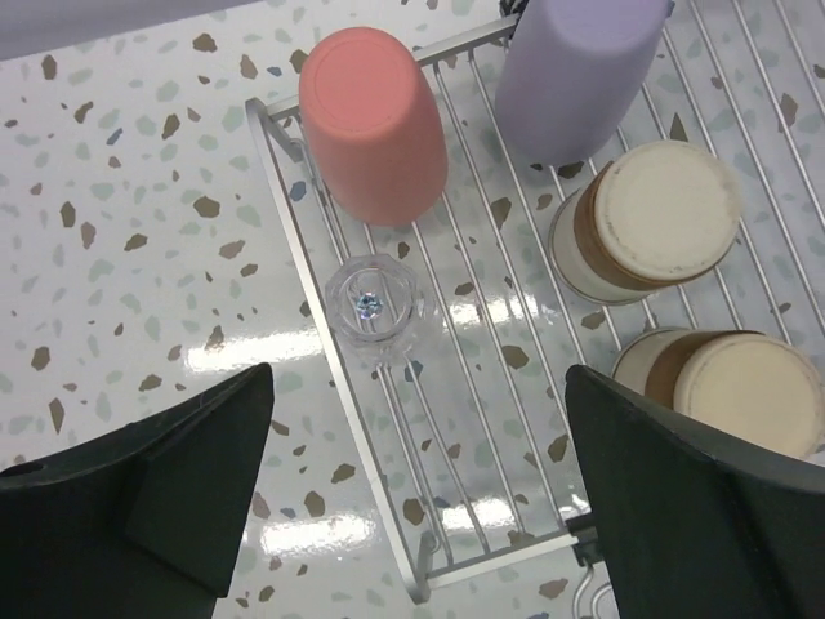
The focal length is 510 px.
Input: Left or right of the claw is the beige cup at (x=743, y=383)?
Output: right
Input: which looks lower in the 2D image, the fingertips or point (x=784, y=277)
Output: the fingertips
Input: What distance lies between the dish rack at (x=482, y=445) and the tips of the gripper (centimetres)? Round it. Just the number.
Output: 22
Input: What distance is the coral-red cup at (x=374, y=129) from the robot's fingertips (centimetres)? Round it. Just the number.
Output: 12
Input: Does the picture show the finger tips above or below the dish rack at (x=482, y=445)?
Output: above
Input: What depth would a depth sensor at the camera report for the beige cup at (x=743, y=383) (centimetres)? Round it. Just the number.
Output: 22
